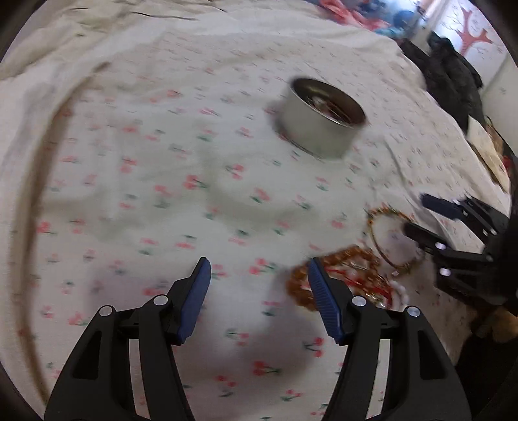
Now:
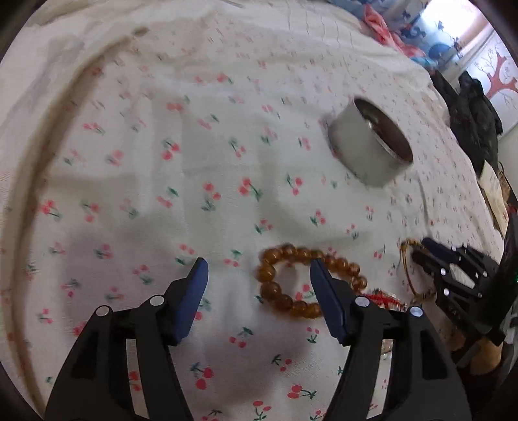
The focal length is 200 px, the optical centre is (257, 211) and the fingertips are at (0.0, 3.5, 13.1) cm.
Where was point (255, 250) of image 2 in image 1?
[206, 233]
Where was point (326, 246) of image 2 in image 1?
[277, 221]
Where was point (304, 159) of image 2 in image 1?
[245, 148]
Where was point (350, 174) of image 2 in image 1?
[300, 151]
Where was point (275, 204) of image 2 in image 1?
[219, 192]
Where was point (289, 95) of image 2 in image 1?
[233, 93]
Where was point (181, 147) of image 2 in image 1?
[137, 161]
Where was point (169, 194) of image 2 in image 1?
[130, 200]
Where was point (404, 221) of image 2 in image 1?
[371, 186]
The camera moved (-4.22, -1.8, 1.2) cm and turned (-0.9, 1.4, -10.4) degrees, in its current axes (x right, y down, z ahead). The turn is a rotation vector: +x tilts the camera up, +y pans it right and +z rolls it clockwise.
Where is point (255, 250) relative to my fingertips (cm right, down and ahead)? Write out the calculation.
In image 1: (206, 233)
Lens distortion: small
With the camera's turn undone = (206, 233) rotated by (0.9, -1.4, 10.4) degrees = (198, 220)
Shift in x = 198 − 255 = -57 px
Pixels from centre = 198 − 257 = -59 px
Depth = (focal length × move right − pixels from centre × move ahead) / shift = (200 × (-4.22) − (-59) × 1.2) / (-57) = (-844 − (-70.8)) / (-57) = -773.2 / (-57) = 13.6 cm
Right of the camera = (x − centre x) × depth / focal length = (255 − 257) × 13.6 / 200 = -0.1 cm
Down from the camera = (y − centre y) × depth / focal length = (250 − 211) × 13.6 / 200 = 2.7 cm
From the fingertips = (right, down, depth) − fingertips = (-0.1, 2.7, 13.6) − (0.0, 3.5, 13.1) = (-0.1, -0.8, 0.5) cm
Between the fingers? maybe
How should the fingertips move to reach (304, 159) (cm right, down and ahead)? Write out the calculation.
In image 1: (245, 148)
Lens distortion: small
With the camera's turn undone = (245, 148) rotated by (0.9, -1.4, 10.4) degrees = (252, 143)
Shift in x = 252 − 304 = -52 px
Pixels from centre = 252 − 257 = -5 px
Depth = (focal length × move right − pixels from centre × move ahead) / shift = (200 × (-4.22) − (-5) × 1.2) / (-52) = (-844 − (-6)) / (-52) = -838 / (-52) = 16.1 cm
Right of the camera ≈ 3.9 cm
Down from the camera ≈ -4.3 cm
From the fingertips = (right, down, depth) − fingertips = (3.9, -4.3, 16.1) − (0.0, 3.5, 13.1) = (3.9, -7.8, 3.0) cm
Between the fingers? no
